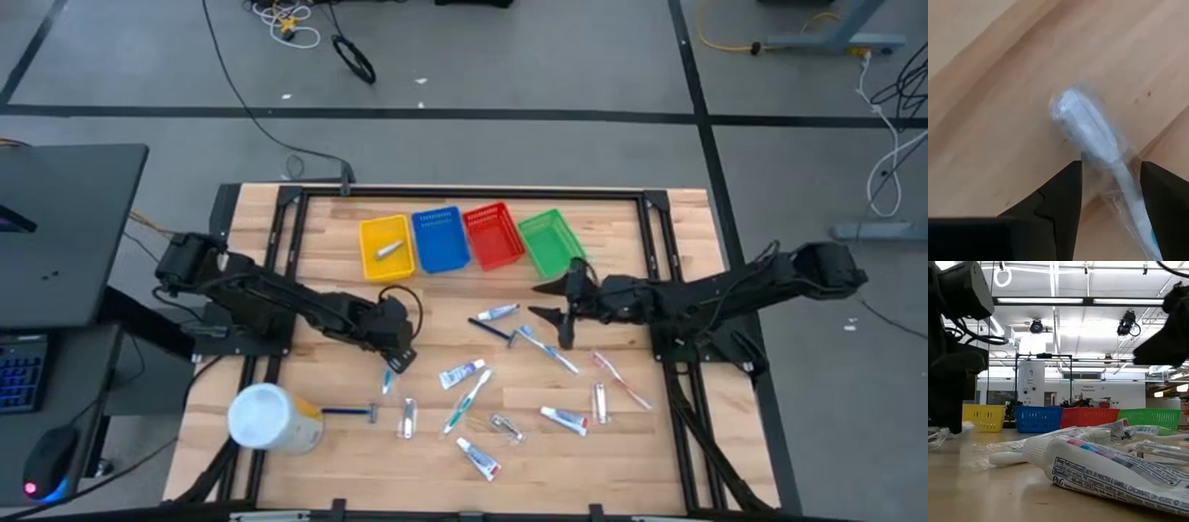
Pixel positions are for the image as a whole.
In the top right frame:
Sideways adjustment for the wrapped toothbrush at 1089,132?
Left by 1.1 centimetres.
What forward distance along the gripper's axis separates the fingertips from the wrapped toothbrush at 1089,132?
0.5 centimetres.
